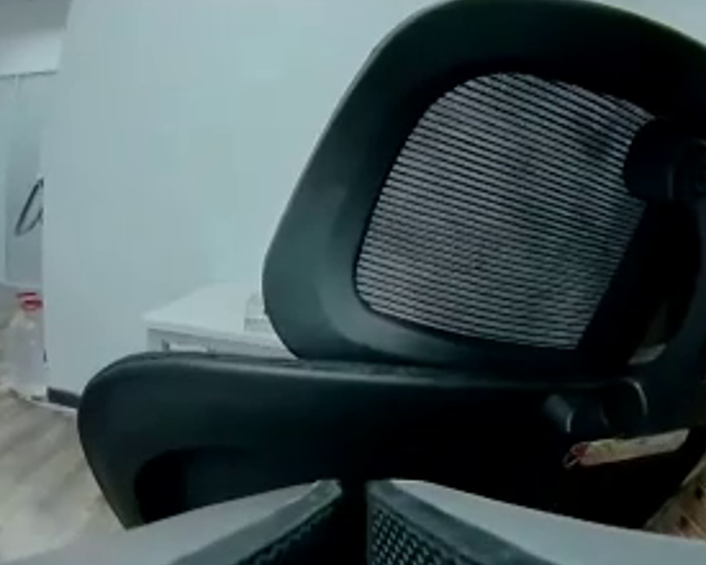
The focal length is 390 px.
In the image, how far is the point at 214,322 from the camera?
3.418 feet

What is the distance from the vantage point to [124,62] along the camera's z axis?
1.437 m

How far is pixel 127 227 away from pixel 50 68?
3.243 m

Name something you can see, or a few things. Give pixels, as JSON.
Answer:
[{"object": "backrest", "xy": [532, 206]}]

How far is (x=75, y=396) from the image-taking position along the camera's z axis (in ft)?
5.587

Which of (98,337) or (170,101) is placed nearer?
(170,101)

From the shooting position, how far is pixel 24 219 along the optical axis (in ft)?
10.673

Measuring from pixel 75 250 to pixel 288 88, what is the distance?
1209 millimetres

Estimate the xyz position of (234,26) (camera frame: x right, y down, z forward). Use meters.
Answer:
(-0.489, -1.061, 1.415)

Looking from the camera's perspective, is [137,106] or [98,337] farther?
[98,337]

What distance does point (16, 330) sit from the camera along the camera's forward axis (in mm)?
1708

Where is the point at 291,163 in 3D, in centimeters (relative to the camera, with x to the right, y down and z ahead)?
(-24.7, -48.0, 151.1)

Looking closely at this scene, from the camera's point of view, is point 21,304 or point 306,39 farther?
point 21,304

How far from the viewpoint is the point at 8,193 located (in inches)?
133.05

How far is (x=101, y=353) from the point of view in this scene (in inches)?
65.66

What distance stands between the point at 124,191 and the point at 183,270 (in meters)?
0.443

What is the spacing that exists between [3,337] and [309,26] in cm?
299.7

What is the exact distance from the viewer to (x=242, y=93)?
1.465 meters
